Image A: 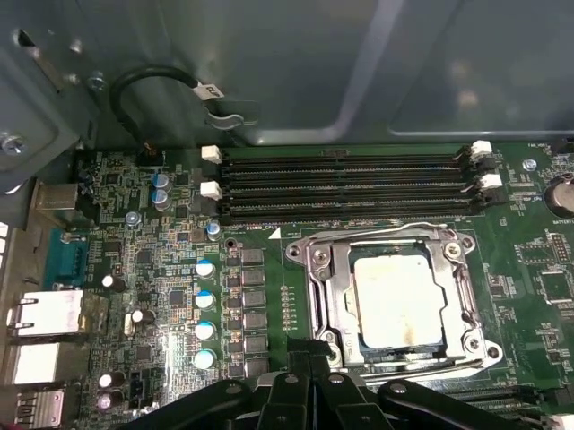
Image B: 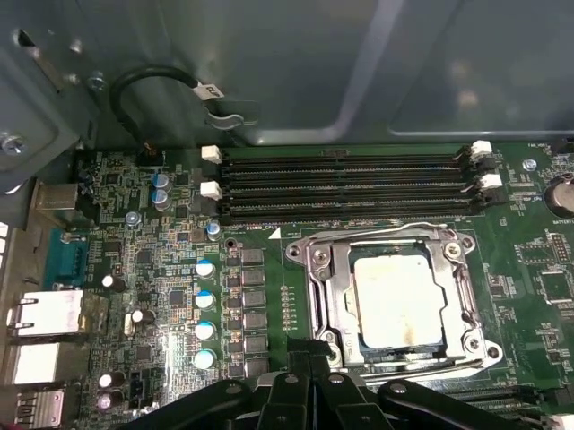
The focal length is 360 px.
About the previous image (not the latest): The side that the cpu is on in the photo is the right.
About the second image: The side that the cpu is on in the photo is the right.
